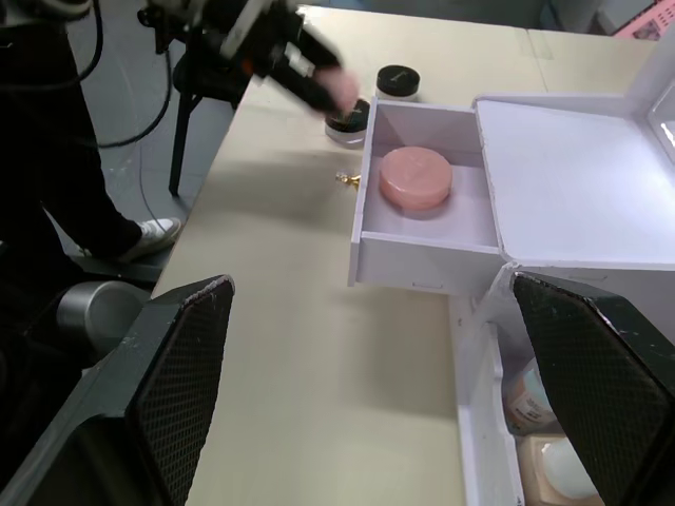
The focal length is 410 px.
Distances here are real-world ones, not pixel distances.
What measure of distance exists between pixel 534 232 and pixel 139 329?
0.219 meters

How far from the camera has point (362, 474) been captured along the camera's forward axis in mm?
264

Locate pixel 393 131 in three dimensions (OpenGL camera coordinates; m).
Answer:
(0.046, 0.095, -0.336)

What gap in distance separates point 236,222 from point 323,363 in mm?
160

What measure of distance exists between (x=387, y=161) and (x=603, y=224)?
0.147m

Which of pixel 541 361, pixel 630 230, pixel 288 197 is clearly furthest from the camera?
pixel 288 197

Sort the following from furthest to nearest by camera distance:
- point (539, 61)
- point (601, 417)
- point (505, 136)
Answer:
point (539, 61)
point (505, 136)
point (601, 417)

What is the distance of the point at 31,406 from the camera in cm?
34.9

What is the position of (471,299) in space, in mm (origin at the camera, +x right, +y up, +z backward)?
(90, -34, -276)

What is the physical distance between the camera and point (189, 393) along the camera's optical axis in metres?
0.073

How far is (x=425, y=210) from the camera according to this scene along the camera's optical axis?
0.303 metres

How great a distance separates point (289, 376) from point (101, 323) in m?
0.257

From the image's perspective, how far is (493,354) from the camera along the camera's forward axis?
9.76 inches

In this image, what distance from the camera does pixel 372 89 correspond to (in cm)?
53.7

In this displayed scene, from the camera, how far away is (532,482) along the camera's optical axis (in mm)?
203

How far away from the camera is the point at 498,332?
0.267 m

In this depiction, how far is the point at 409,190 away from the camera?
0.967ft

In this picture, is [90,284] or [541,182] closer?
[541,182]

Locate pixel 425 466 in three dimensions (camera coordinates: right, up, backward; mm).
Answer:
(58, -142, -268)

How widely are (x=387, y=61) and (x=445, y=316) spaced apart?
1.318 ft

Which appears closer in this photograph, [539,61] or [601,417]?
[601,417]

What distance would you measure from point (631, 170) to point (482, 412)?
7.29 inches

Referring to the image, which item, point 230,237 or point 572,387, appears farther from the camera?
point 230,237
